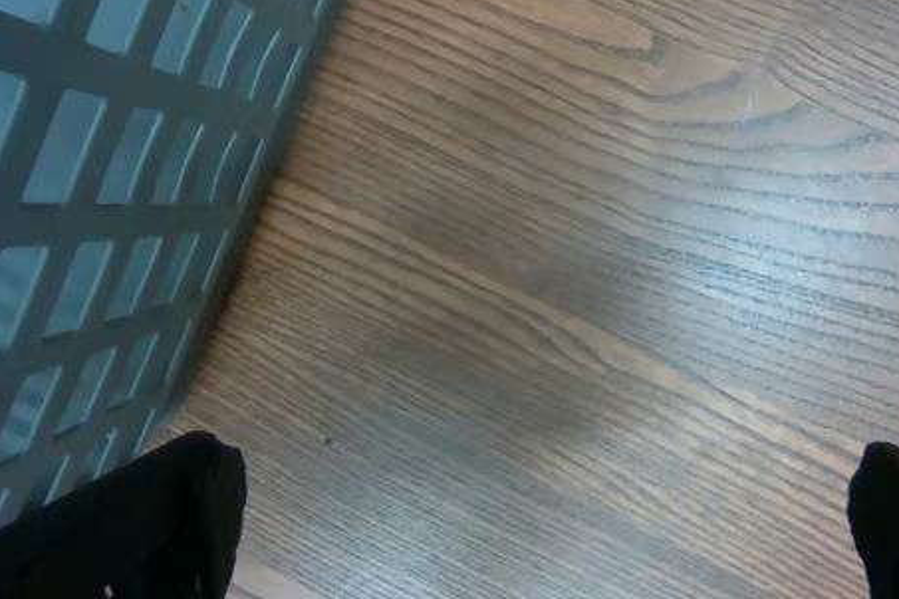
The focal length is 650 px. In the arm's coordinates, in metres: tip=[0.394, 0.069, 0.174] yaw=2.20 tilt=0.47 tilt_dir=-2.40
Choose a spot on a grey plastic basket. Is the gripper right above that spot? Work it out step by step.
Grey plastic basket: pixel (122, 6)
Spot straight below the gripper: (561, 325)
Error right in the picture ~ -0.091 m
Error up in the picture ~ 0.084 m
Picture right, in the arm's axes = (cos(yaw), sin(yaw)) = (cos(2.20), sin(2.20)) = (-0.589, 0.808)
Picture up, in the arm's axes = (-sin(yaw), cos(yaw)) = (-0.808, -0.589)
Move = error right * picture right + error up * picture up = -0.091 * (-0.589, 0.808) + 0.084 * (-0.808, -0.589) = (-0.014, -0.123) m
Goal = tip + move = (0.394, 0.069) + (-0.014, -0.123) = (0.380, -0.054) m
Length of the move = sqrt((-0.014)**2 + (-0.123)**2) = 0.124 m
Lined up (within 0.02 m)? 0.124 >= 0.02, so no
